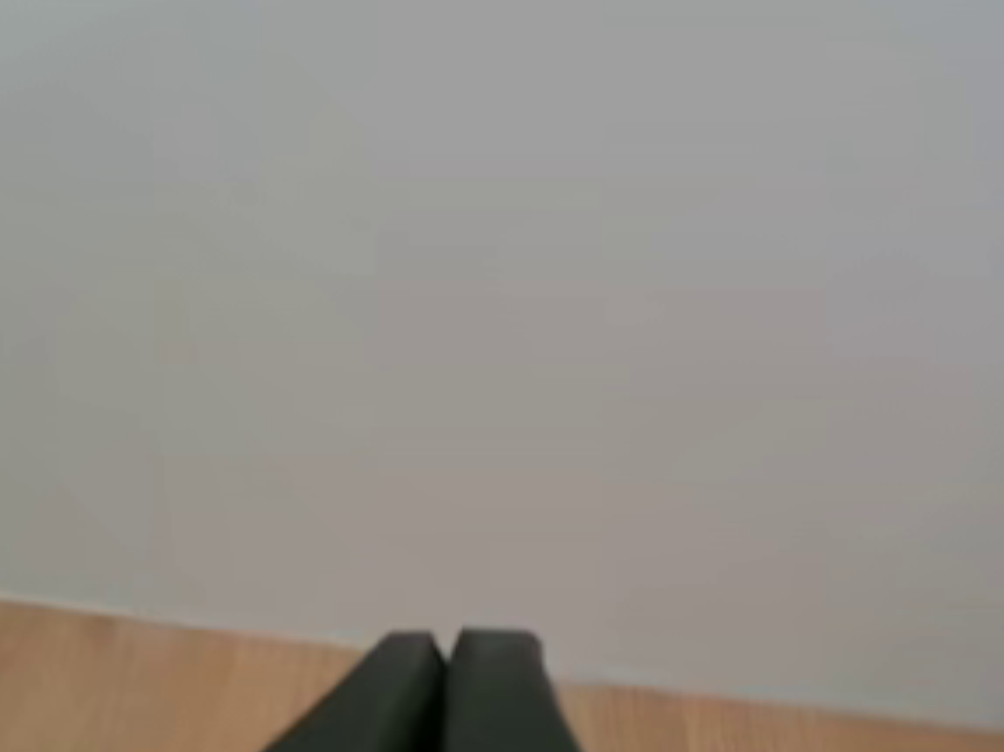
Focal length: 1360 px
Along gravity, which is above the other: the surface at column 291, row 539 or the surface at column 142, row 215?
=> surface at column 142, row 215
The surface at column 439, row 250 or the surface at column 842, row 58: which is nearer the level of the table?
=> surface at column 439, row 250
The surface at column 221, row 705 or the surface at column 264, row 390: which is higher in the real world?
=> surface at column 264, row 390
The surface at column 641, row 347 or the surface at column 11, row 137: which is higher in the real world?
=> surface at column 11, row 137
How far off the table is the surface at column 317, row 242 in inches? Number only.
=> 6
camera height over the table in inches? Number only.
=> 11
